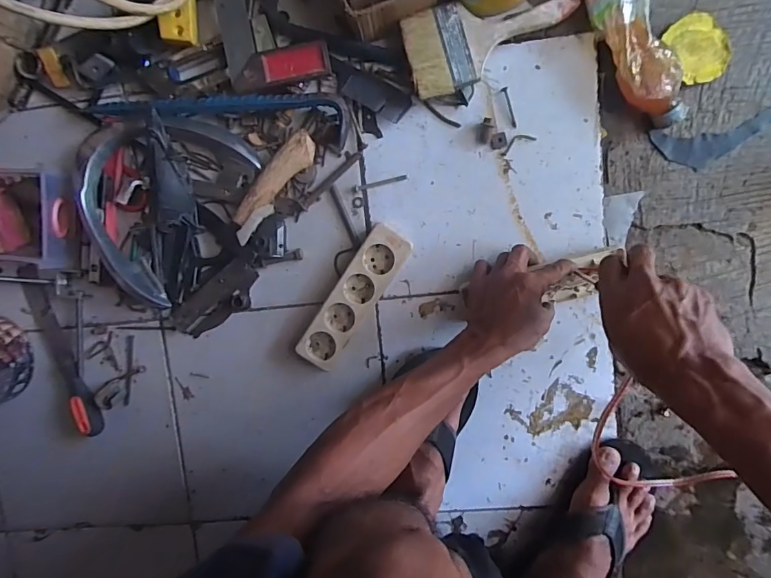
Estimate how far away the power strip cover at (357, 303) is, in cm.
57.3
